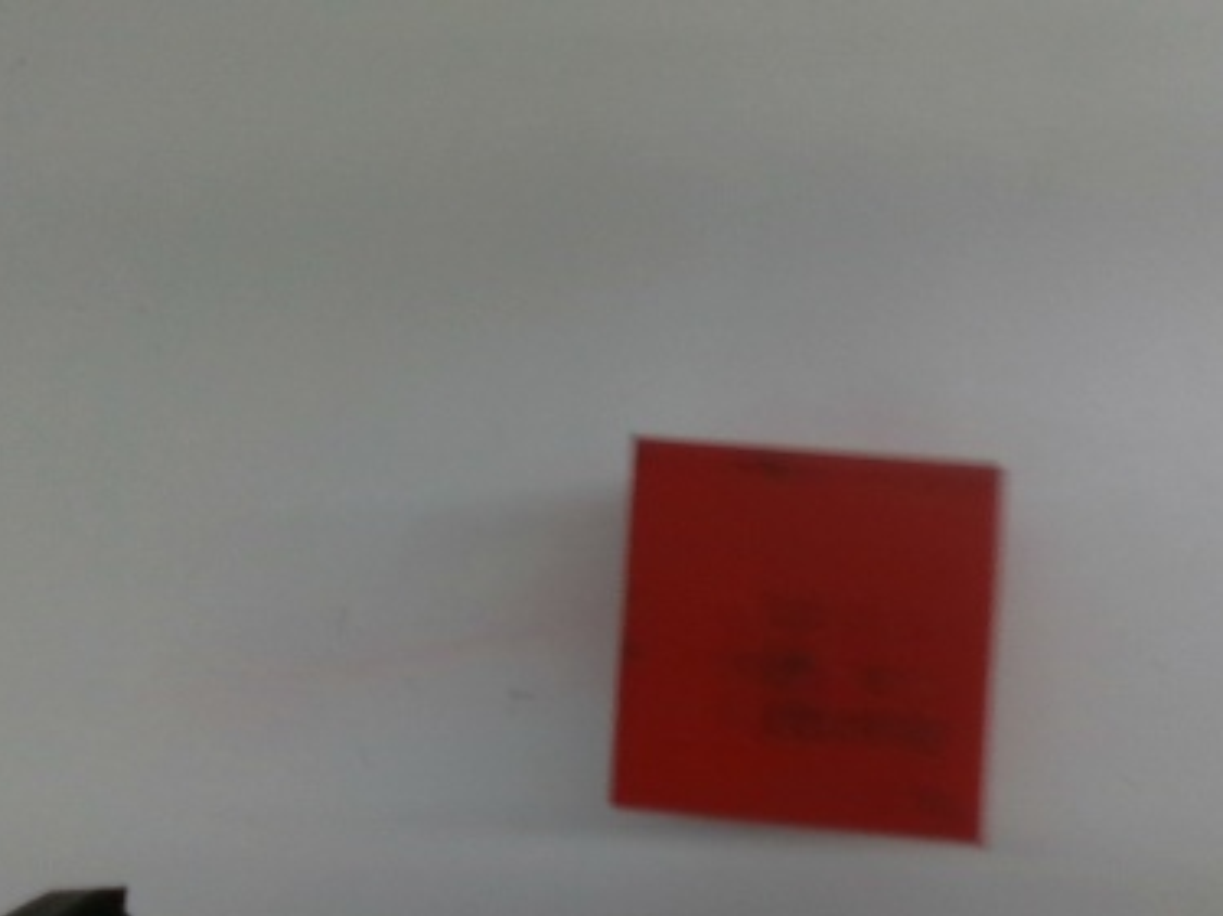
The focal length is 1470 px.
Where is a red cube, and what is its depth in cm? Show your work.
Location: (810, 640)
Opposite edges: (795, 825), (821, 451)
Apparent size = sqrt((821 - 795)**2 + (825 - 451)**2) = 375 px
Real size ~ 5.0 cm
Distance from the camera = focal length * real size / apparent size = 1470 * 5.0 / 375 = 19.6 cm
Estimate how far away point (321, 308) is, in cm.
25.8
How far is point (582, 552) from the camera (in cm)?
25.3
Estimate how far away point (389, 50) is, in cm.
25.8
